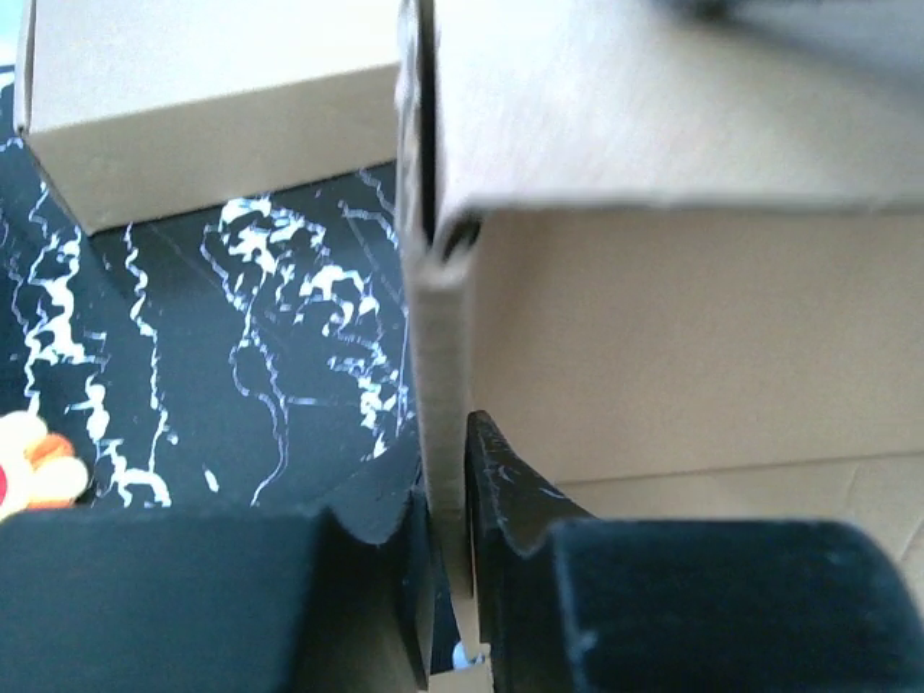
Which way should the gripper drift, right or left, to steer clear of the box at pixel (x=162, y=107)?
right
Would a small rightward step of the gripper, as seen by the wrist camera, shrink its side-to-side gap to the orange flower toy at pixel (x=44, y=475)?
no
